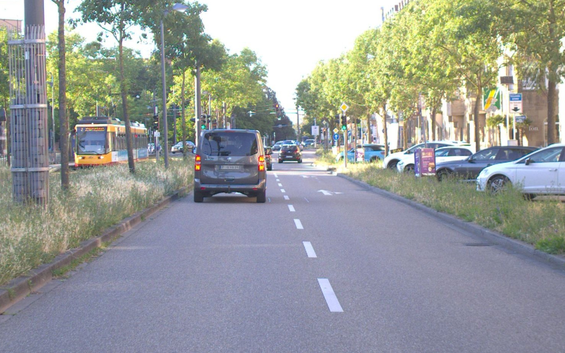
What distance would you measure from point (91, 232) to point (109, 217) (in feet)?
3.97

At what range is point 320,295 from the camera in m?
13.2

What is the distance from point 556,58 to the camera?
3576 centimetres

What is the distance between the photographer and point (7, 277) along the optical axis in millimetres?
12399

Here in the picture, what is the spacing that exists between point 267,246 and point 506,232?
4479 mm

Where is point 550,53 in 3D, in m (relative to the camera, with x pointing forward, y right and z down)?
(35.36, 7.22, -3.30)

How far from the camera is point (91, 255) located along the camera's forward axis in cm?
1666

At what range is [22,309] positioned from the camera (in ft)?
38.9

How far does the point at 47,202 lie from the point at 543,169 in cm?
1633

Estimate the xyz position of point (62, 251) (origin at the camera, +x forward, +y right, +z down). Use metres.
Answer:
(15.75, -2.66, 0.90)

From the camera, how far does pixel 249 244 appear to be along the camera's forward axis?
20.0 meters

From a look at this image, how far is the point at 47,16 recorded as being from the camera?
1912 cm

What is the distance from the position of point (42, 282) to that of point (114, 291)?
0.75 meters

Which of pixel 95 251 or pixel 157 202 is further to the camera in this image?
pixel 157 202

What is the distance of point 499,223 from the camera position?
75.3 ft

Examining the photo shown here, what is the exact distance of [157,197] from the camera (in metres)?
27.7

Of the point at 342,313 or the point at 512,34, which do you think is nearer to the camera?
the point at 342,313

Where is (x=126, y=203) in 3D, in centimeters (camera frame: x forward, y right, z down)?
(2282, -273, 47)

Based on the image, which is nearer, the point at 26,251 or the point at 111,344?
the point at 111,344

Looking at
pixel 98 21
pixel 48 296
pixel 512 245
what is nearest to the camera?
pixel 48 296

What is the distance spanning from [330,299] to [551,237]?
7.05 m

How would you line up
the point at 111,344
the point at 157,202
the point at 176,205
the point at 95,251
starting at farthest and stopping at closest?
1. the point at 176,205
2. the point at 157,202
3. the point at 95,251
4. the point at 111,344

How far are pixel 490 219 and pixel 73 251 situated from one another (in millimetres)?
9936
